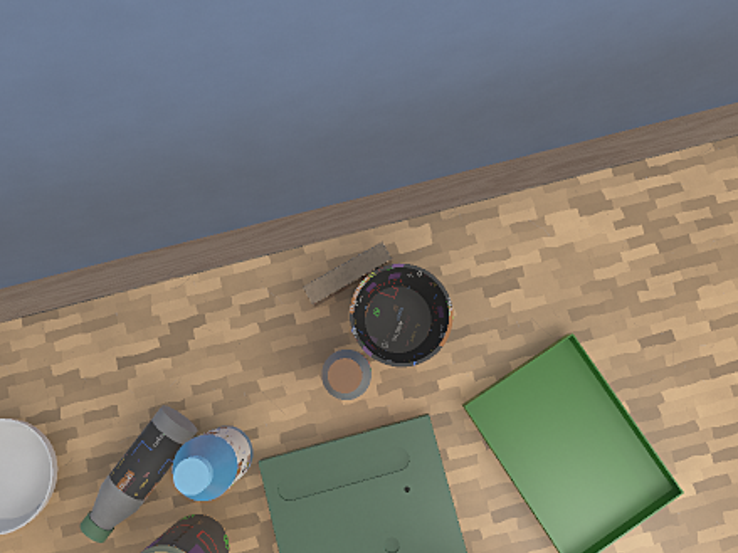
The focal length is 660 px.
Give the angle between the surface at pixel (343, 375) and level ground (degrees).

0

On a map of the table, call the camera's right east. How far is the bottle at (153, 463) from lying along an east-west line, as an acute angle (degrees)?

53

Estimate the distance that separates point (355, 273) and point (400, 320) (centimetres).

7

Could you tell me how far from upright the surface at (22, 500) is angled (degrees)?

90

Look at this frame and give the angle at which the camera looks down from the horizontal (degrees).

83

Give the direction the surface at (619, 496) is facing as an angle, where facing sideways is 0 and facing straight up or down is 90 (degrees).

90

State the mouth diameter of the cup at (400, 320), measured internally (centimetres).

9

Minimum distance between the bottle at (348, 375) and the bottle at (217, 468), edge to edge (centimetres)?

10

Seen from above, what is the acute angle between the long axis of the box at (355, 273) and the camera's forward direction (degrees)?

62

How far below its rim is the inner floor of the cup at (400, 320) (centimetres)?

8

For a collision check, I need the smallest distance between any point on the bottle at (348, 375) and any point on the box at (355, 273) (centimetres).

5

